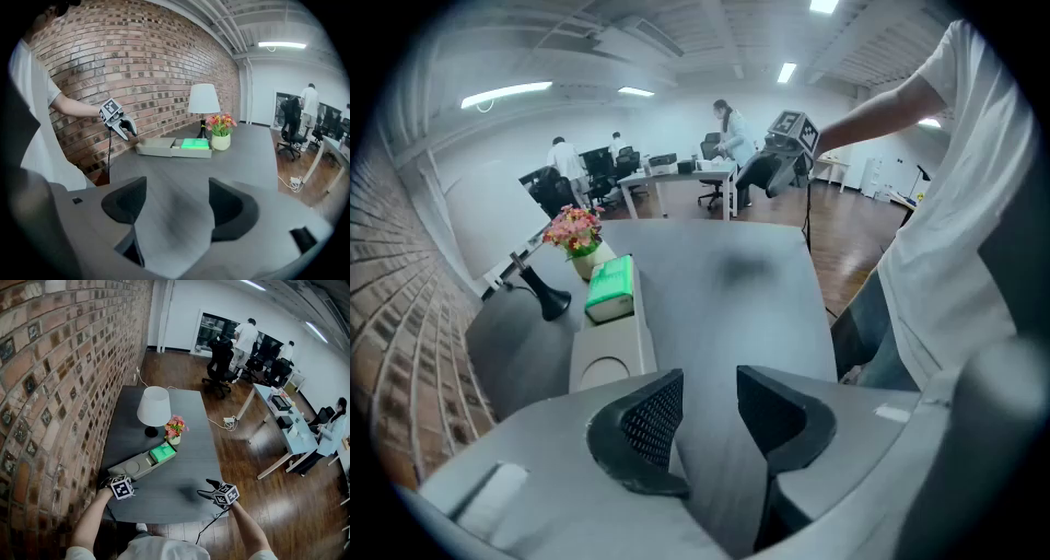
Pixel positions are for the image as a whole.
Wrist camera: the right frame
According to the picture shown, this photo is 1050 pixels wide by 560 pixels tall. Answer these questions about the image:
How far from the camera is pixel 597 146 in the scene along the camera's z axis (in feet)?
8.737

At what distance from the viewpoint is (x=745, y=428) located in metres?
0.180

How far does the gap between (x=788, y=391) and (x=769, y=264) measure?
381 mm

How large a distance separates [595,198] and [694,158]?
2672 mm

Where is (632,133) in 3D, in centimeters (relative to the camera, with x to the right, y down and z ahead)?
(-181.6, -377.2, 316.9)

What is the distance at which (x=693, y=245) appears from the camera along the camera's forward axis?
49.3 centimetres

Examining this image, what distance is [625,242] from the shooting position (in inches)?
21.73

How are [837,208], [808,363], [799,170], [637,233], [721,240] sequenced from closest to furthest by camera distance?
[808,363]
[799,170]
[721,240]
[637,233]
[837,208]

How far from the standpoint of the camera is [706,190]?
3357 millimetres

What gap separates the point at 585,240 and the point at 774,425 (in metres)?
0.433

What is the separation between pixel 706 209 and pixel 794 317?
8.760ft

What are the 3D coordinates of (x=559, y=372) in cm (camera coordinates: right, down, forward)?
(-28.5, 18.3, 24.1)

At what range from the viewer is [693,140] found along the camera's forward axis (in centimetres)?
339.4

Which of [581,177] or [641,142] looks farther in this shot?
[641,142]

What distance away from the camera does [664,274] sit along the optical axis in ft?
1.352

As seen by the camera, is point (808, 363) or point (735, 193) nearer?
point (808, 363)

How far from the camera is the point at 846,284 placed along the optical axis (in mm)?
1391
